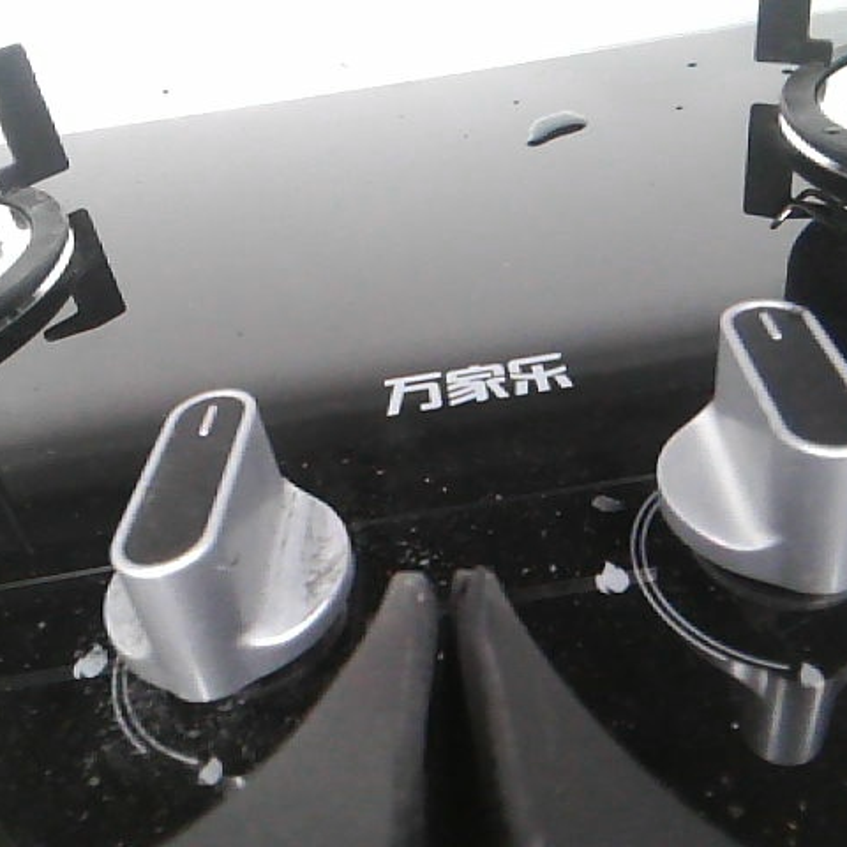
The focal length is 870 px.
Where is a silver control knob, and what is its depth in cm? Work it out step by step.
Location: (233, 563)
Endpoints: (145, 469), (285, 664)
Size in the image = sqrt((285 - 145)^2 + (664 - 469)^2) = 240 px
Real size: about 3.9 cm
Distance = focal length * real size / size in the image = 870 * 3.9 / 240 = 14.1 cm
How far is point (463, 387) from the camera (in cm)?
22.9
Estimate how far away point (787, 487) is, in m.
0.133
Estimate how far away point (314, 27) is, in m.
0.514
